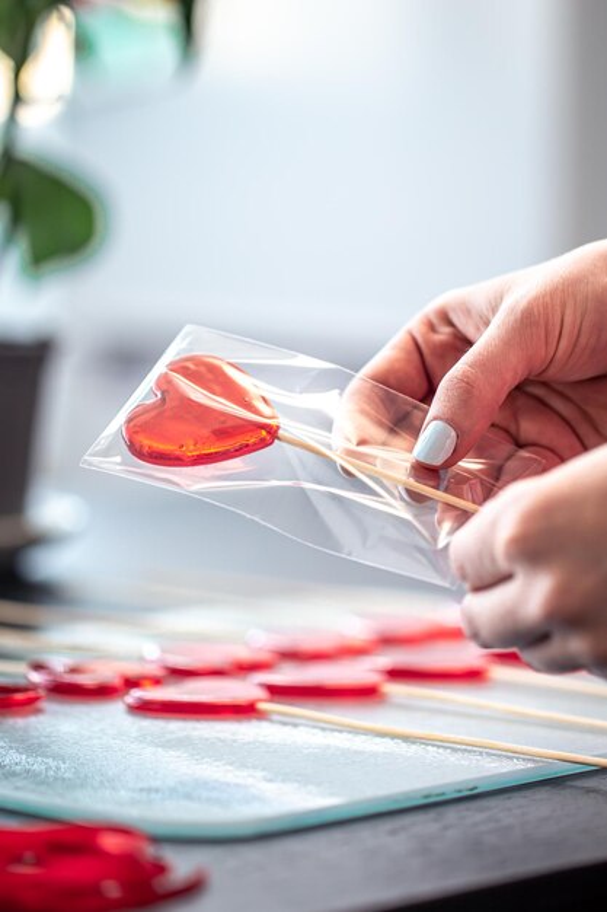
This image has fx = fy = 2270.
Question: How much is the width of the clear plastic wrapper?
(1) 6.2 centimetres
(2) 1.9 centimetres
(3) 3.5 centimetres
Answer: (1) 6.2 centimetres

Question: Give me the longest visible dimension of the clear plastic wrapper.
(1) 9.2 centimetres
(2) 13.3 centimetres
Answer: (2) 13.3 centimetres

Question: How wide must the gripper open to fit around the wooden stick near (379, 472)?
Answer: 0.3 centimetres

